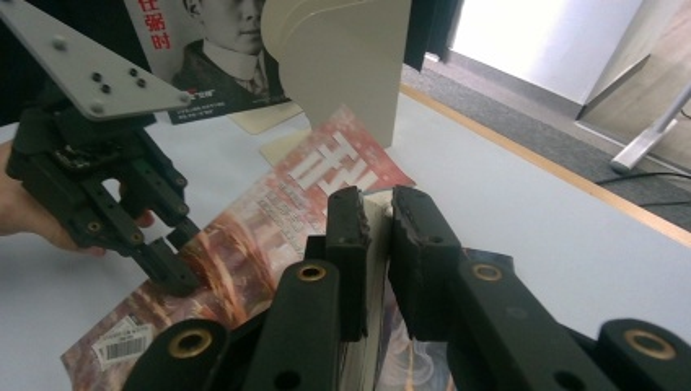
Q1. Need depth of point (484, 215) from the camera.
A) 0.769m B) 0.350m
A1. B

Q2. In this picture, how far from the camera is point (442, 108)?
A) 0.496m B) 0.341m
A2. A

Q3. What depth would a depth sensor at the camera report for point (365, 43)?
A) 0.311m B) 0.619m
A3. A

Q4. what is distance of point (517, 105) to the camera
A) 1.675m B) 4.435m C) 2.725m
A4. A

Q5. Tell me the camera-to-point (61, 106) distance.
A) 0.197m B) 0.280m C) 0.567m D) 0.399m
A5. A

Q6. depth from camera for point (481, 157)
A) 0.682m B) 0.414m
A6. B

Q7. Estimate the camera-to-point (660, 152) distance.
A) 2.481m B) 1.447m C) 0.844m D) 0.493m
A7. B

